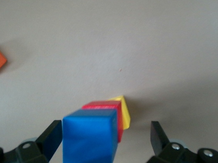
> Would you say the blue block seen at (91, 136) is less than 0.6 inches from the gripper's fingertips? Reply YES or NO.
NO
